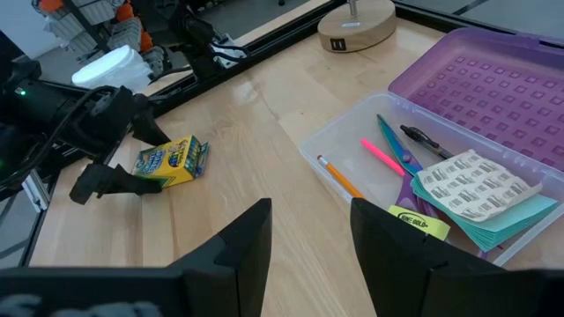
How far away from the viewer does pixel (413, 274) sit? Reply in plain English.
From the viewpoint of this photo, pixel (413, 274) is 64 mm away.
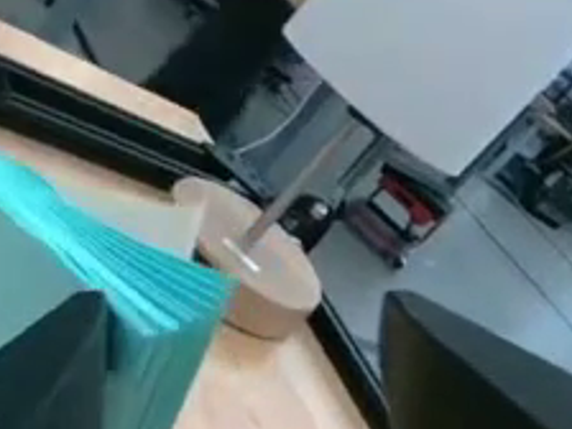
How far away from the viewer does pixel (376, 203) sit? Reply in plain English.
From the viewpoint of this photo, pixel (376, 203) is 3972 mm away.
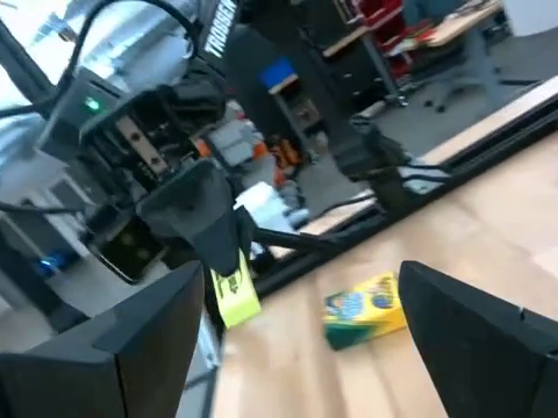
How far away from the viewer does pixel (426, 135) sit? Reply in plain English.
From the viewpoint of this photo, pixel (426, 135) is 3057 mm away.
